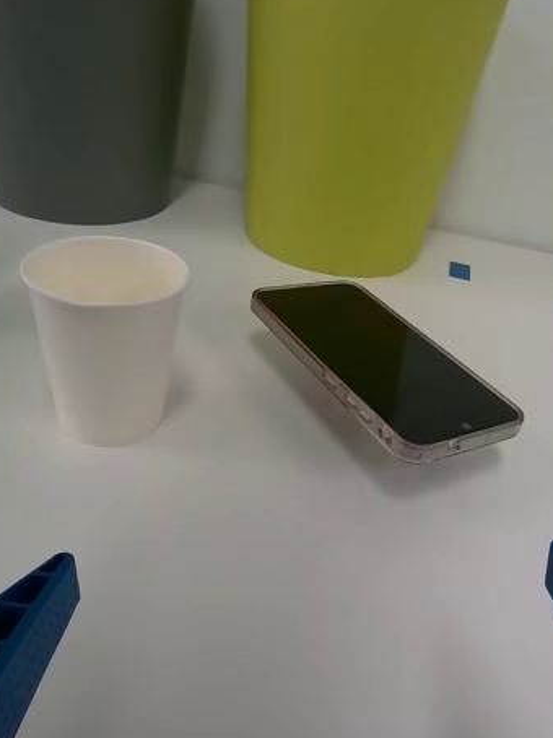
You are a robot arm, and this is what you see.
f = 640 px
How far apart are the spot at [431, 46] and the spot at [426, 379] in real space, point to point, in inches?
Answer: 9.5 in
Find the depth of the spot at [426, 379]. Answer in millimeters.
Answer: 330 mm
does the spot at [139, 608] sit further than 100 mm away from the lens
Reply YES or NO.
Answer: YES
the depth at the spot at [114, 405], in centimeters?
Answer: 29.8 cm
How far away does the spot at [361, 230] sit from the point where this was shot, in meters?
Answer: 0.505 m
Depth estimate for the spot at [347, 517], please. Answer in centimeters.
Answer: 29.0 cm
